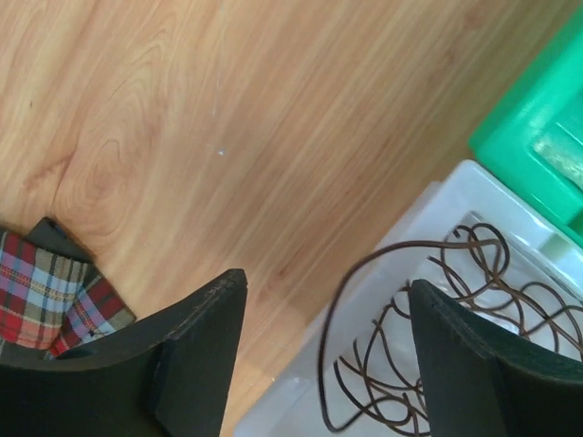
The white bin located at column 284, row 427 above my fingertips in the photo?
no
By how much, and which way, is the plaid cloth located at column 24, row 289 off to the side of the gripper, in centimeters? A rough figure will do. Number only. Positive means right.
-16
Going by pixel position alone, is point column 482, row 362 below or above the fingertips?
below
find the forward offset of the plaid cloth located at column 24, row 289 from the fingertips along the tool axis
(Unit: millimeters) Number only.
28
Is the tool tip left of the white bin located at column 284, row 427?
no
